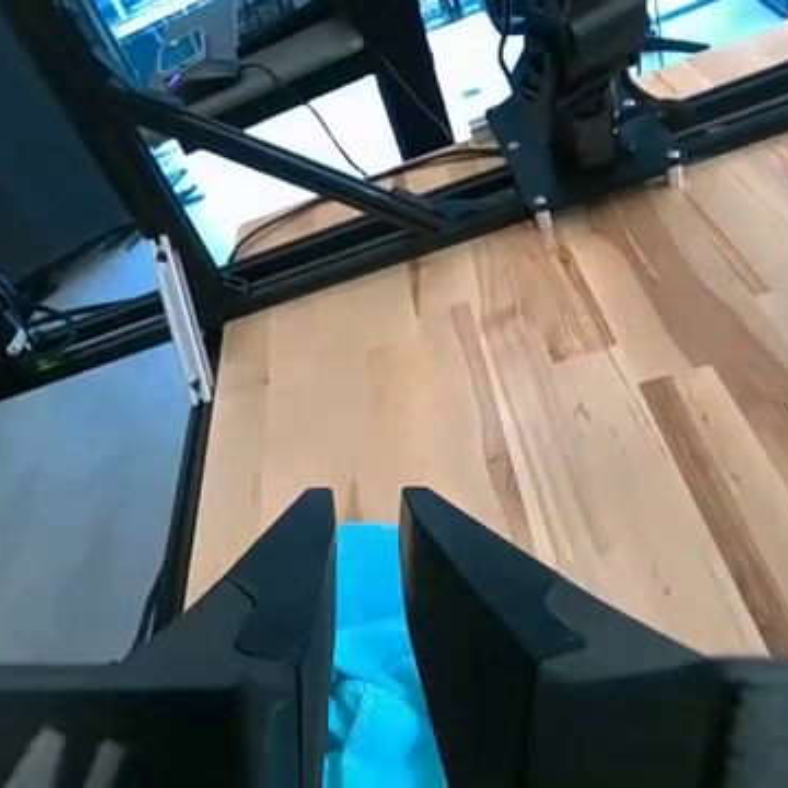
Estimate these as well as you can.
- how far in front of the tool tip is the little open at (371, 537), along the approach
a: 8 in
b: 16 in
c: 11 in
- c
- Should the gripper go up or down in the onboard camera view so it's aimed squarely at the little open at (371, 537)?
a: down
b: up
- a
